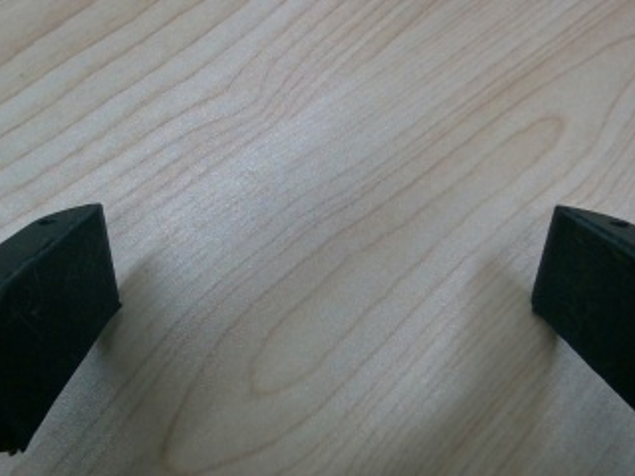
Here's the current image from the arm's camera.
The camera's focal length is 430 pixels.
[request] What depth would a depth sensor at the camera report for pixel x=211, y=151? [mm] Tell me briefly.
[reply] Depth: 108mm.
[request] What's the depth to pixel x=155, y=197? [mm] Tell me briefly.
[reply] 103mm, roughly.
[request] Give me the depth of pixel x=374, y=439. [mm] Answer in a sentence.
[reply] That's 86mm.
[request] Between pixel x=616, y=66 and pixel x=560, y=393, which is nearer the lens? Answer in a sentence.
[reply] Pretty sure it's pixel x=560, y=393.
